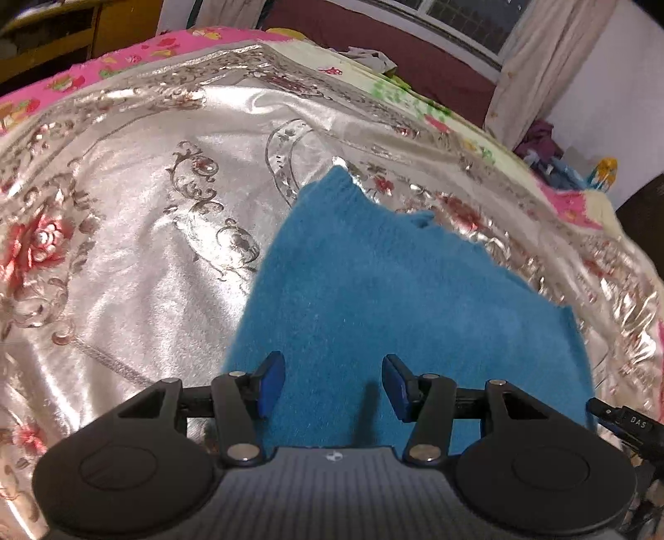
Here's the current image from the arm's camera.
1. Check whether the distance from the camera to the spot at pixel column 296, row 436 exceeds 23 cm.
No.
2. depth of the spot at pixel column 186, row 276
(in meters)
Roughly 0.202 m.
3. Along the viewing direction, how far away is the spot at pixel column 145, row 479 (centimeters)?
Roughly 4.3 cm.
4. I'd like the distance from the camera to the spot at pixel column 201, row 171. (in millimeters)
Roughly 256 mm.
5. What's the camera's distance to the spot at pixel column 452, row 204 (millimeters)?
Roughly 459 mm.
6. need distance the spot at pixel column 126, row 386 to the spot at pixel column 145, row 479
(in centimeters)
Roughly 13.1 cm.
